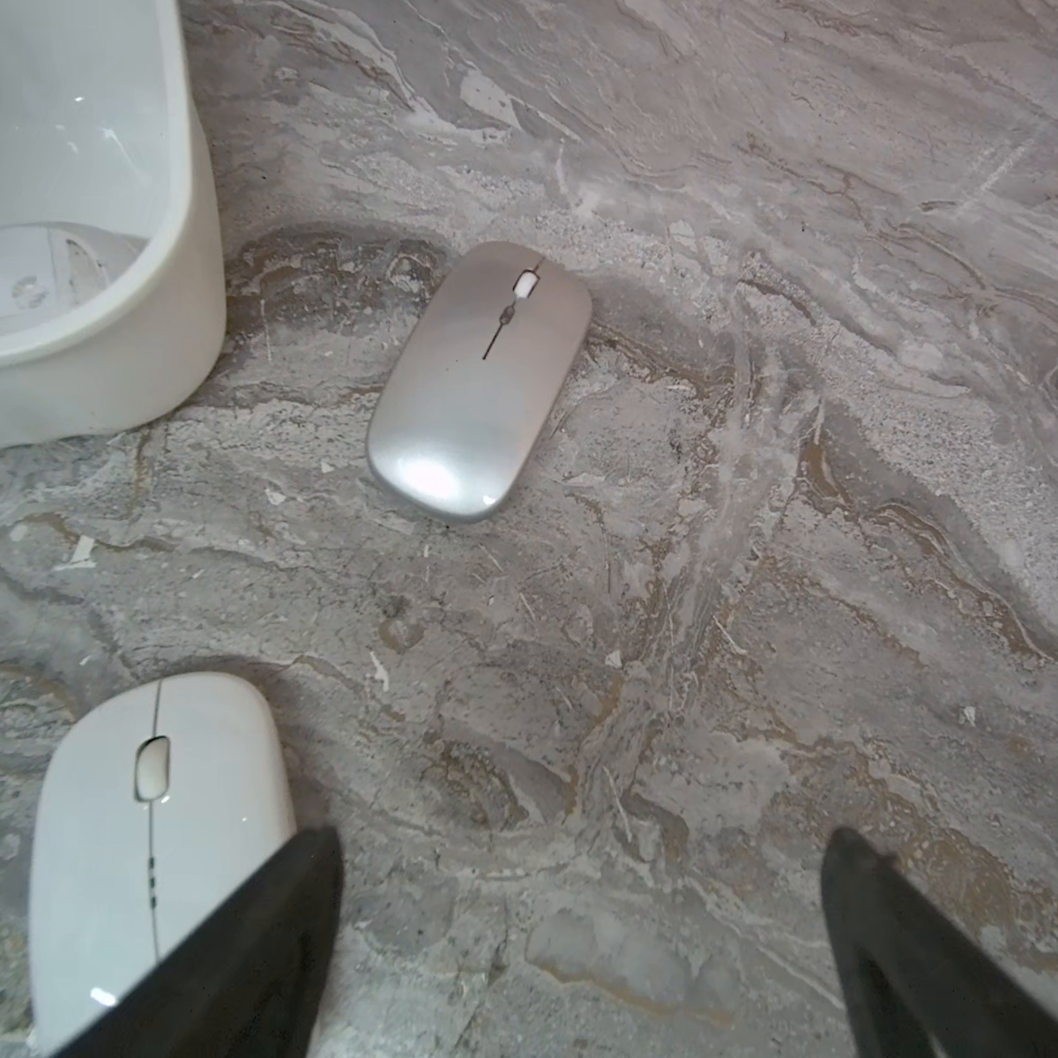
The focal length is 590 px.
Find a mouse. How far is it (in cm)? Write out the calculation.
Pixel: (488, 354)
Opposite edges: (415, 503), (539, 253)
Apparent size = √((539 - 415)² + (503 - 253)²) = 279 px
Real size ≈ 10.7 cm
Depth = focal length · real size / apparent size = 590 · 10.7 / 279 = 22.6 cm
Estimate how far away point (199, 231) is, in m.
0.18
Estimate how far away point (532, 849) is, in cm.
19.3
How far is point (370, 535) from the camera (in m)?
0.21
